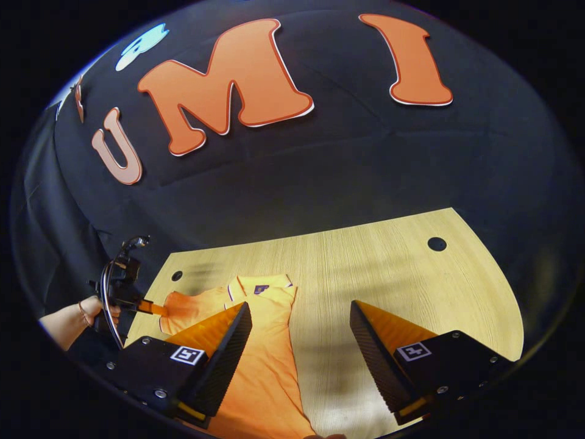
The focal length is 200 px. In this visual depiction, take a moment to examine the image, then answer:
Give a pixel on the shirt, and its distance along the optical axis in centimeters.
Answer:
(263, 366), 27.5 centimeters

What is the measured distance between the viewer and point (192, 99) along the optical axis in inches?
11.69

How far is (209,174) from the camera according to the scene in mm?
445

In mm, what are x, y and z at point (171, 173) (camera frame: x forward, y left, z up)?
(446, 331, 145)

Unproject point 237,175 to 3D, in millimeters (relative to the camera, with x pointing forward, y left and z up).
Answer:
(447, 131, 120)

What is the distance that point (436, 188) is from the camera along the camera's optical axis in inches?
16.31

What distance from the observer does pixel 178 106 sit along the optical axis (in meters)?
0.31

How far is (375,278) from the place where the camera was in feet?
1.30

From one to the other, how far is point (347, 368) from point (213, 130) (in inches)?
23.41

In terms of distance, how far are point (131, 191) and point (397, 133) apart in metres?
0.79

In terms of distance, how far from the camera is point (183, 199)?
1.694 feet

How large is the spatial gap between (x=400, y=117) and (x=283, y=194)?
0.34 meters

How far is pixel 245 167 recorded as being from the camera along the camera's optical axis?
427 mm

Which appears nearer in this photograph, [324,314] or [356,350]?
[356,350]

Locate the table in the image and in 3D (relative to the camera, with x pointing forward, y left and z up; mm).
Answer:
(391, 267), at (406, -235, -129)

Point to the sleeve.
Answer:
(181, 308)

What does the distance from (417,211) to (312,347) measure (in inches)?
19.39

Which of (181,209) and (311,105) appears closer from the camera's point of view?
(311,105)

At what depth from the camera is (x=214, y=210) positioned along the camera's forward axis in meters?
0.54
